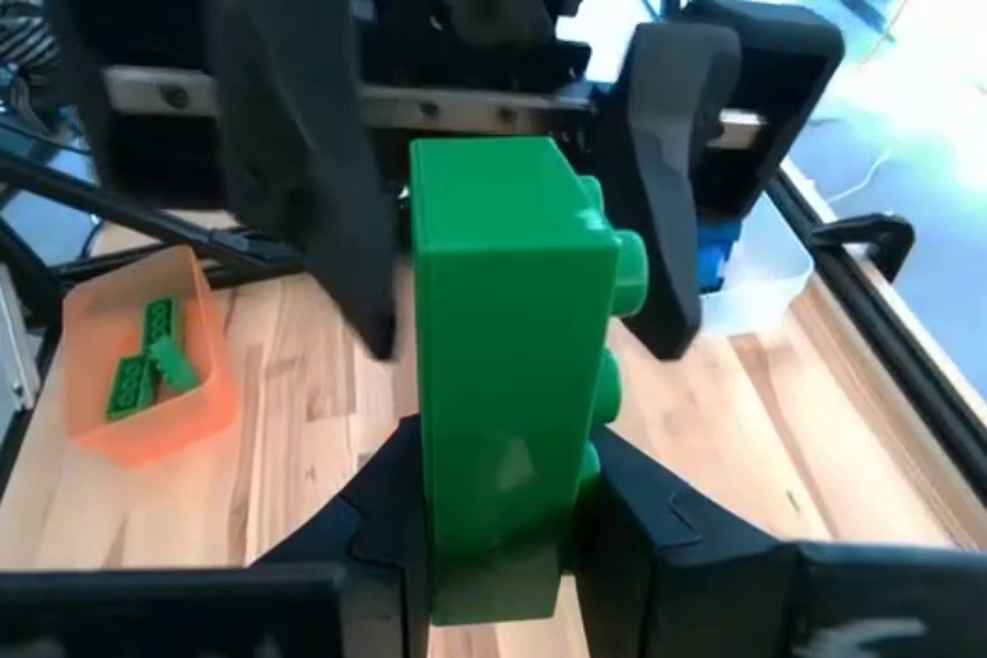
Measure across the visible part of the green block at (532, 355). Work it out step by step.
Actual span ≈ 7.1 cm
Endpoints: (524, 137), (543, 617)
Span in the image = sqrt((543 - 524)^2 + (617 - 137)^2) = 480 px
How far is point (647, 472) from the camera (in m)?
0.08
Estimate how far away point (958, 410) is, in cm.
42.0
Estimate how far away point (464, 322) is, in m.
0.06
